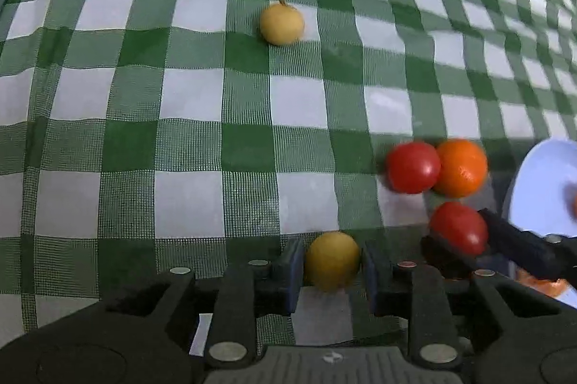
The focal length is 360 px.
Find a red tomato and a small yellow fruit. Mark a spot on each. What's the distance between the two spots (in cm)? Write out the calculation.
Red tomato: at (413, 164), depth ≈ 19.7 cm
Small yellow fruit: at (282, 23), depth ≈ 19.4 cm
Offset in the image plane ≈ 11.0 cm
Depth offset = 19.7 − 19.4 = 0.3 cm
Distance = √(offset in the image plane² + depth offset²) = √(11.0² + 0.3²) = 11.0 cm
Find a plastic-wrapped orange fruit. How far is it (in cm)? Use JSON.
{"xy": [464, 160], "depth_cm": 20.7}
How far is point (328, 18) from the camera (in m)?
0.230
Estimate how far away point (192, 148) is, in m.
0.166
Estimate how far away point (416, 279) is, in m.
0.092
